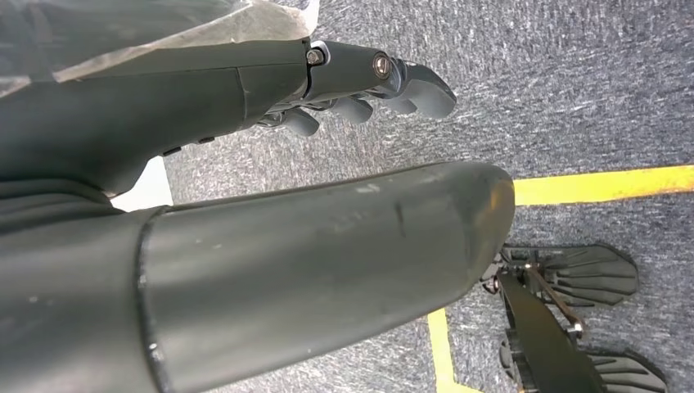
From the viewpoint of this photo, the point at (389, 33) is 66.3 cm away.
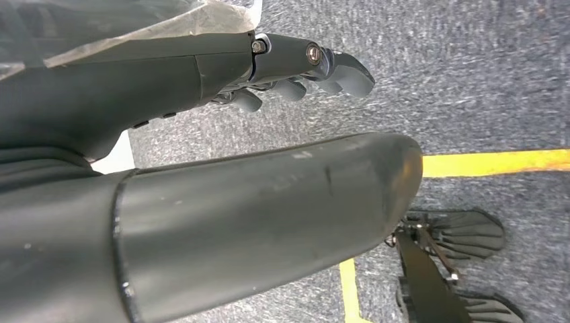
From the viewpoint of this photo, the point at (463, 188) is 54.0 cm away.
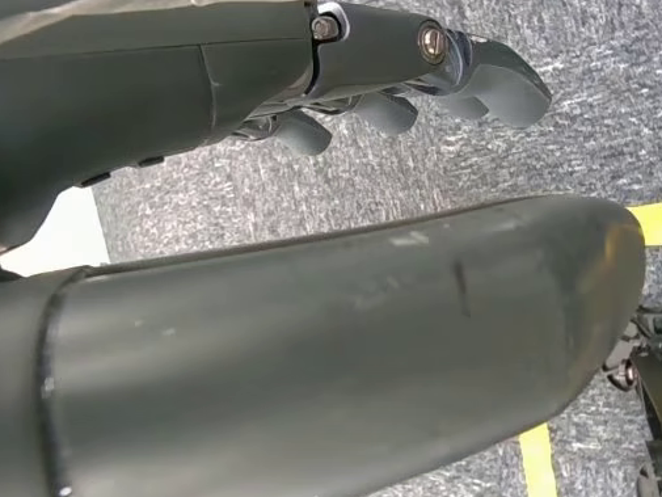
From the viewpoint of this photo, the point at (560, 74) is 57.8 cm away.
